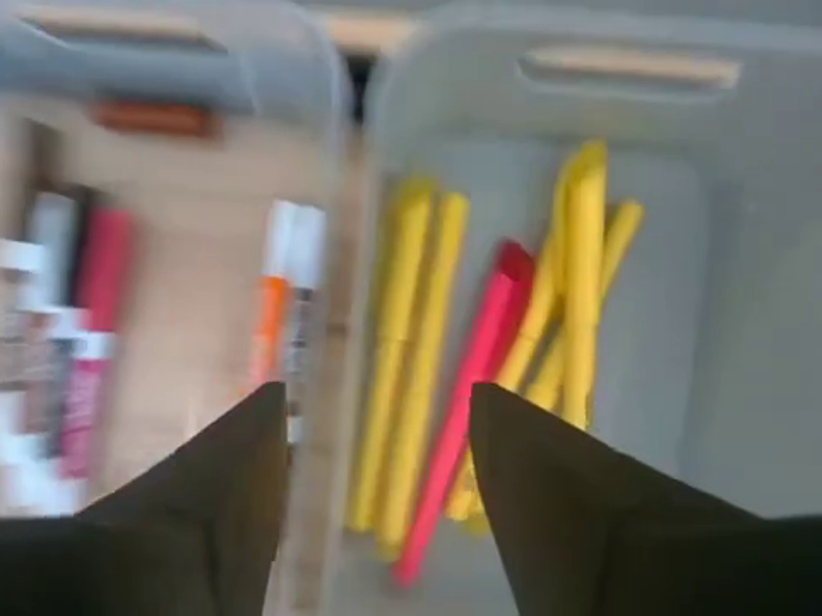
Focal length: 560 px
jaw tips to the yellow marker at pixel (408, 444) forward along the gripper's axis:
7.6 centimetres.
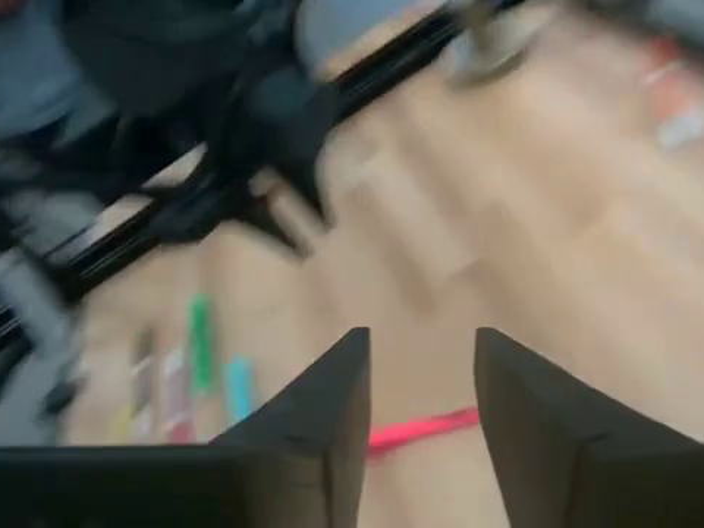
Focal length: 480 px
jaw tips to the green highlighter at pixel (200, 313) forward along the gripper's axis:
36.1 centimetres.
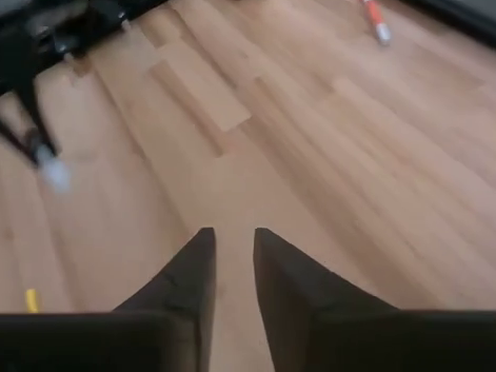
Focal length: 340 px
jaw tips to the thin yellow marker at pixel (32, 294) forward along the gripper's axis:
19.5 centimetres.
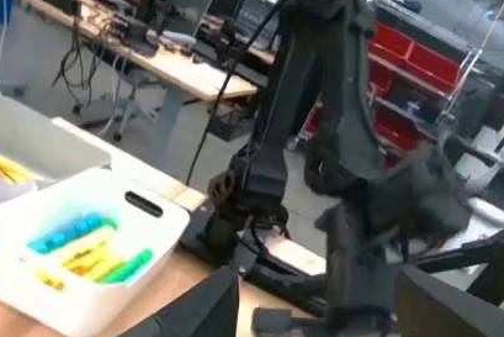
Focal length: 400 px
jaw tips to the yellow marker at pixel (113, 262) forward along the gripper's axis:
32.7 centimetres.
